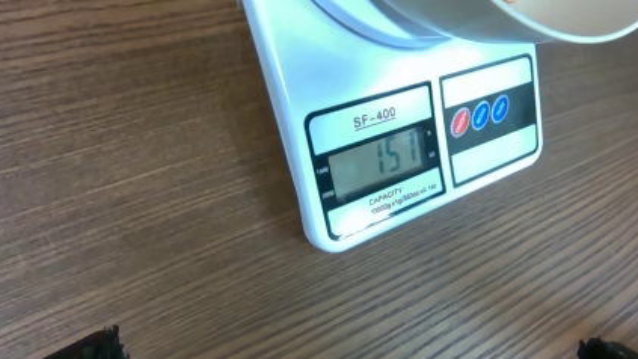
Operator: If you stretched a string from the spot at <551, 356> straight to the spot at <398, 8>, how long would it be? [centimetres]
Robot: 24.7 cm
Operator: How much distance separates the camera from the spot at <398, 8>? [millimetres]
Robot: 170 mm
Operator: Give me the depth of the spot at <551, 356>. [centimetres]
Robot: 29.8 cm
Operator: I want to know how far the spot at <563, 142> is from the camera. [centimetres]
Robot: 29.8 cm
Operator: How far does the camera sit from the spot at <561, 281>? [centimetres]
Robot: 30.1 cm
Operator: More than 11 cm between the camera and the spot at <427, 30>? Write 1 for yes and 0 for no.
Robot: 1
